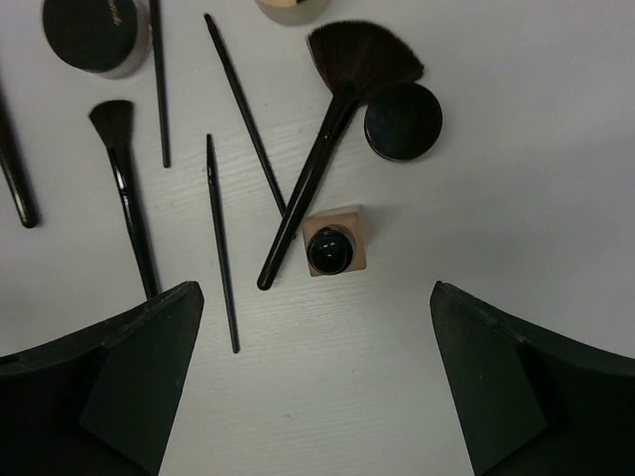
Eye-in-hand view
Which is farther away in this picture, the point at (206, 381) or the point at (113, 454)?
point at (206, 381)
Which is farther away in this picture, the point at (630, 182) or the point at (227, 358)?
point at (227, 358)
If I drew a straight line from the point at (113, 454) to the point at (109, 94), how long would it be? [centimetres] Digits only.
26.3
